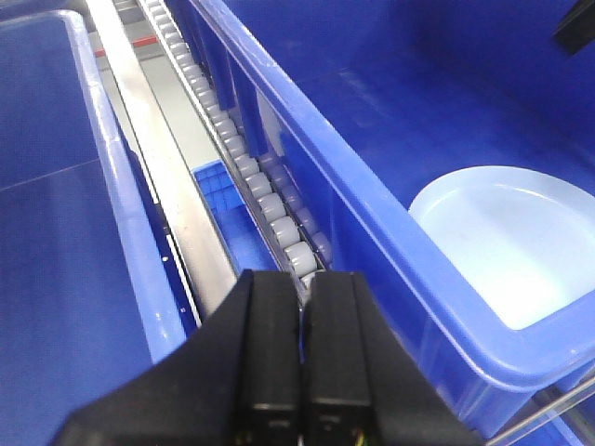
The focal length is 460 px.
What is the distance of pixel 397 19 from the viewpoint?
0.597 meters

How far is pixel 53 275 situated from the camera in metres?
0.409

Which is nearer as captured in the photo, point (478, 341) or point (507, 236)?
point (478, 341)

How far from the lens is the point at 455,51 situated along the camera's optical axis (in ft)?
1.984

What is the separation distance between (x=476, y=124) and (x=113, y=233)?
407 mm

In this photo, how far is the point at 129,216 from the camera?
23.2 centimetres

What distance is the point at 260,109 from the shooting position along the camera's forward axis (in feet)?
1.298

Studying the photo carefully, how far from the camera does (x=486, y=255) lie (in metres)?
0.400

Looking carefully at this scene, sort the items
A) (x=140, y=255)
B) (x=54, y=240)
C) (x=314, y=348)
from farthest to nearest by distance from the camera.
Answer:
(x=54, y=240)
(x=140, y=255)
(x=314, y=348)

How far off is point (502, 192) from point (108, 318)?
1.228 ft

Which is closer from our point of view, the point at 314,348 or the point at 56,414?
the point at 314,348

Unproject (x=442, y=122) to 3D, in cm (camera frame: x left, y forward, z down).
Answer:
(-18.1, 53.5, -9.3)

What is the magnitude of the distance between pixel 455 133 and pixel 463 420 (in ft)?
1.148

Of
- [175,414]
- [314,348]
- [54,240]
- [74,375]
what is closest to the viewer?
[175,414]

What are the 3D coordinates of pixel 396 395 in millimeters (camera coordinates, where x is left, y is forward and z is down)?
(-17, 73, 31)

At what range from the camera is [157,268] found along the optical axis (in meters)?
0.208

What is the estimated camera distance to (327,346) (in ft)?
0.281

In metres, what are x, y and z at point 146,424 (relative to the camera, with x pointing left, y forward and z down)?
(0.018, 0.060, 0.029)

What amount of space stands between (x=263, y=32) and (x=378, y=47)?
167 millimetres

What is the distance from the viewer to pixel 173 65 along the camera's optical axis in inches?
27.84

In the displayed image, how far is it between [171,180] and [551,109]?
410 mm

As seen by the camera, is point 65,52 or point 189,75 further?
point 189,75

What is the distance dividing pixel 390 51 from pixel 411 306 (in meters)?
0.485
